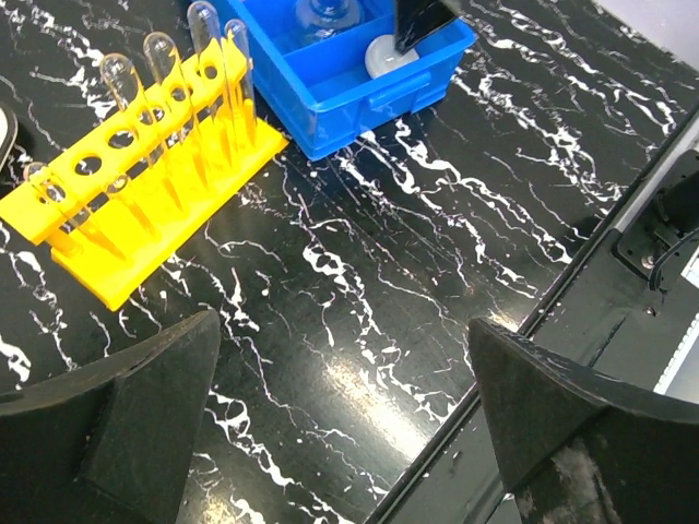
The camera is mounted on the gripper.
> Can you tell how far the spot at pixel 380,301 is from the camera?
about 16.0 inches
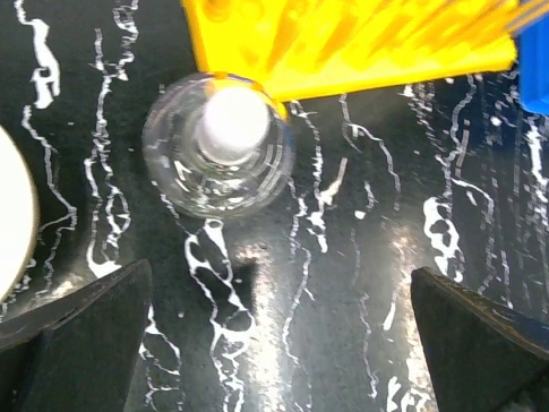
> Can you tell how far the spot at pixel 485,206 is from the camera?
about 12.6 inches
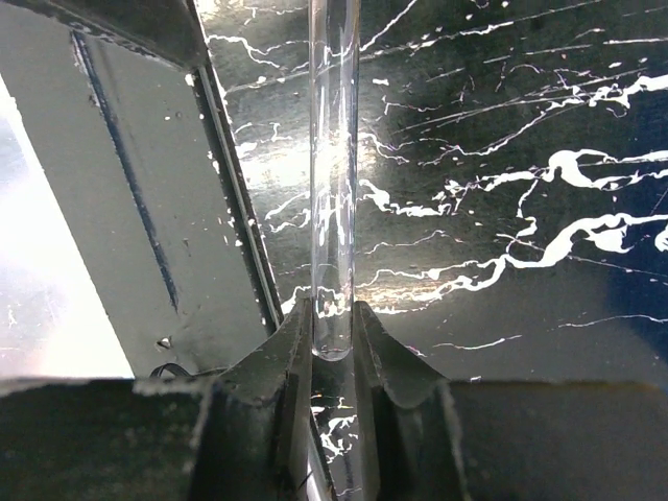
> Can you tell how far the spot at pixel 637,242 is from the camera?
about 8.8 inches
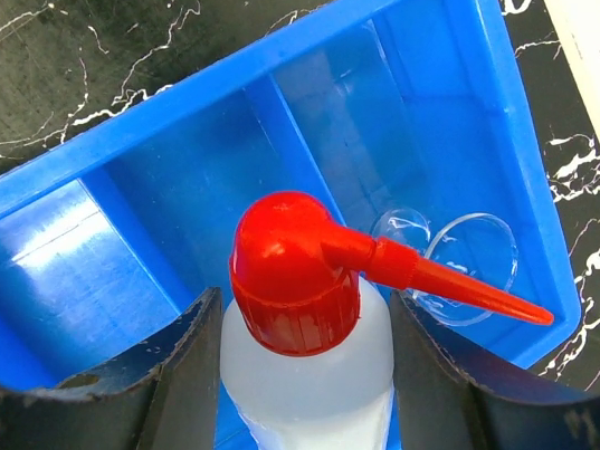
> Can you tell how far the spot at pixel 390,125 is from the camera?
about 10.1 inches
